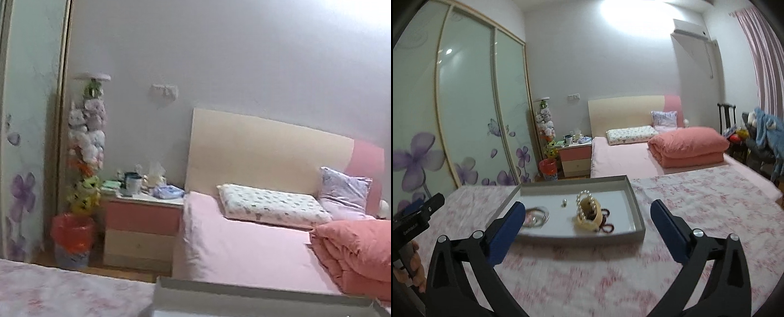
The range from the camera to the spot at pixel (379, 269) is 1.1 m.
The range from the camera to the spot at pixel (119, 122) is 2.2 m.
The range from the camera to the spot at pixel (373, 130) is 2.4 m.
